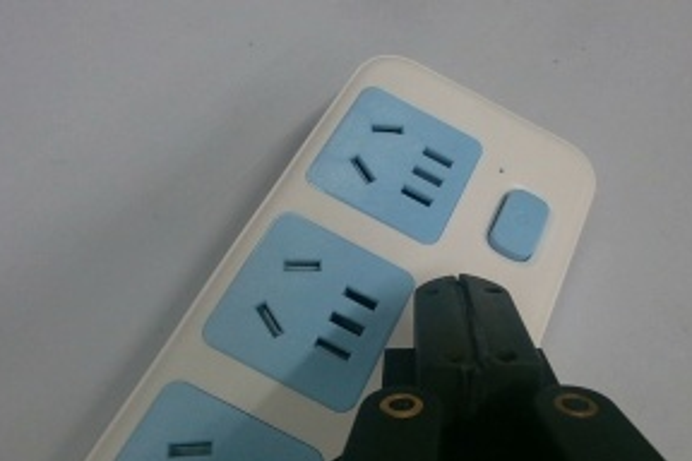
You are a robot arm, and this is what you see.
**What is the distance between the camera and the small blue switch button?
Options: 12.5 centimetres | 8.6 centimetres**
12.5 centimetres

**Quick check: width of the small blue switch button?**
1.3 centimetres

**Give the 3D distance separating the white power strip at [296, 325] and the small blue switch button at [520, 224].
Options: 5.8 centimetres | 12.2 centimetres**
5.8 centimetres

**what is distance of the white power strip to the camera
Options: 6.0 centimetres | 10.8 centimetres**
10.8 centimetres

